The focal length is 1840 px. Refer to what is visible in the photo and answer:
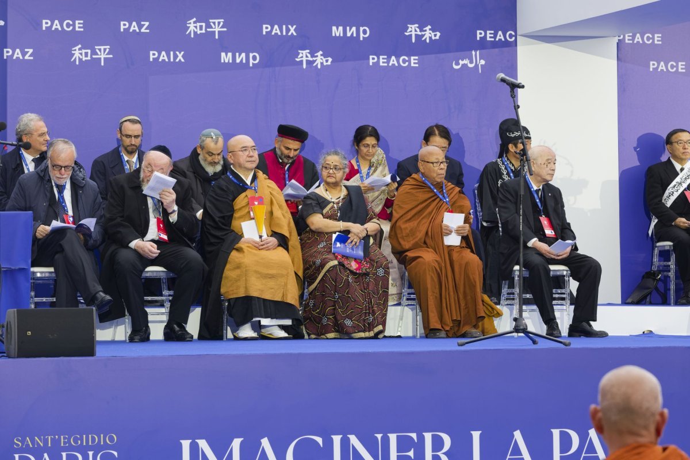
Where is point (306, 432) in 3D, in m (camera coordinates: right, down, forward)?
(-0.16, 0.85, 7.67)

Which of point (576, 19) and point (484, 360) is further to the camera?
point (576, 19)

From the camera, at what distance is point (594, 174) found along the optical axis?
1507cm

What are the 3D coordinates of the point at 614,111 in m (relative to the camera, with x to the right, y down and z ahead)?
(2.22, -0.98, 15.16)

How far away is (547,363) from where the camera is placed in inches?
325

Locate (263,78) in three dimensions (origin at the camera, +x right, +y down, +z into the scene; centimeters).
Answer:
(-64, -118, 1430)

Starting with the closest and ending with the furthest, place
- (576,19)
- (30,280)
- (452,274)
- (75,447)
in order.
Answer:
(75,447), (30,280), (452,274), (576,19)

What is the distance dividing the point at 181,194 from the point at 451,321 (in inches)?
74.1

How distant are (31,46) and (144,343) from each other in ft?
13.3

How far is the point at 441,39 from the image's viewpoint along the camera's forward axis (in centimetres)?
1485

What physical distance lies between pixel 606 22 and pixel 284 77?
2.52 metres

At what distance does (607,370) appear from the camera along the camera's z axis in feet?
27.6

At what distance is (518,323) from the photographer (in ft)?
30.5

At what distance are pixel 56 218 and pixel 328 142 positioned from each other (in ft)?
11.8

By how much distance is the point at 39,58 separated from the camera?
1353 centimetres

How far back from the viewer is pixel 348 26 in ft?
47.9

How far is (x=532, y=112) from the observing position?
49.2 ft

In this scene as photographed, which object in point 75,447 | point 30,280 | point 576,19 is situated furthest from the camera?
point 576,19

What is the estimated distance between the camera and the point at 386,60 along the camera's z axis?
1468 centimetres

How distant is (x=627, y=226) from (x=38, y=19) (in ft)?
16.9

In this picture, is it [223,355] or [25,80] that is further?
[25,80]

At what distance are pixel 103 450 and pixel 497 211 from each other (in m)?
5.80

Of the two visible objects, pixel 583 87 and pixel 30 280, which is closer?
pixel 30 280
